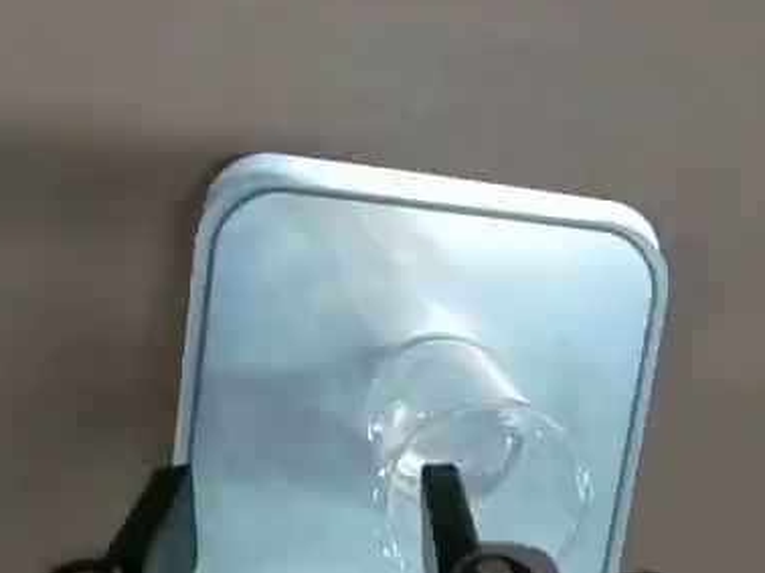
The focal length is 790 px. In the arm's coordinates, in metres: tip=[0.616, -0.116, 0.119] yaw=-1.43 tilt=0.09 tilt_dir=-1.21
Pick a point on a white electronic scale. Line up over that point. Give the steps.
White electronic scale: at (235, 397)
Where the gripper would land: (302, 380)
Gap right in the picture ≈ -0.020 m
Gap up in the picture ≈ -0.004 m
Picture right, in the arm's axes = (cos(yaw), sin(yaw)) = (cos(-1.43), sin(-1.43)) = (0.140, -0.990)
Picture up, in the arm's axes = (-sin(yaw), cos(yaw)) = (0.990, 0.140)
Move = gap right × picture right + gap up × picture up = -0.020 × (0.140, -0.990) + (-0.004) × (0.990, 0.140) = (-0.007, 0.019) m
Target = tip + move = (0.616, -0.116) + (-0.007, 0.019) = (0.609, -0.097) m
Distance to move = √((-0.007)² + 0.019²) = 0.02025 m
Lined up to begin with (within 0.02 m)? 0.02025 ≥ 0.02, so no
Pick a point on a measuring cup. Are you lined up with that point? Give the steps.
Measuring cup: at (484, 440)
Where the gripper would land: (302, 380)
Gap right in the picture ≈ 0.047 m
Gap up in the picture ≈ -0.009 m
Picture right, in the arm's axes = (cos(yaw), sin(yaw)) = (cos(-1.43), sin(-1.43)) = (0.140, -0.990)
Picture up, in the arm's axes = (-sin(yaw), cos(yaw)) = (0.990, 0.140)
Move = gap right × picture right + gap up × picture up = 0.047 × (0.140, -0.990) + (-0.009) × (0.990, 0.140) = (-0.002, -0.048) m
Target = tip + move = (0.616, -0.116) + (-0.002, -0.048) = (0.614, -0.164) m
Distance to move = √((-0.002)² + (-0.048)²) = 0.048 m
Lined up (within 0.02 m)? 0.048 ≥ 0.02, so no
